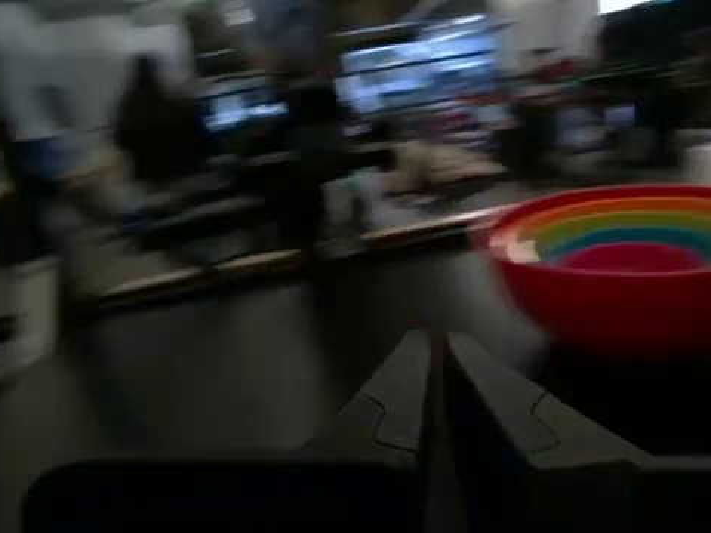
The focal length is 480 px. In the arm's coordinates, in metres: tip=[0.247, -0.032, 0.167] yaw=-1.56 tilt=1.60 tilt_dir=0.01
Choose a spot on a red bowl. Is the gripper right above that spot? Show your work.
Red bowl: at (622, 313)
Going straight down, the gripper lands: below the picture
Offset right in the picture ≈ 0.132 m
Offset up in the picture ≈ 0.200 m
Picture right, in the arm's axes = (cos(yaw), sin(yaw)) = (cos(-1.56), sin(-1.56)) = (0.011, -1.000)
Picture up, in the arm's axes = (-sin(yaw), cos(yaw)) = (1.000, 0.011)
Move = offset right × picture right + offset up × picture up = 0.132 × (0.011, -1.000) + 0.200 × (1.000, 0.011) = (0.201, -0.130) m
Target = tip + move = (0.247, -0.032) + (0.201, -0.130) = (0.448, -0.162) m
Distance to move = √(0.201² + (-0.130)²) = 0.239 m
Lined up (within 0.02 m)? 0.239 ≥ 0.02, so no
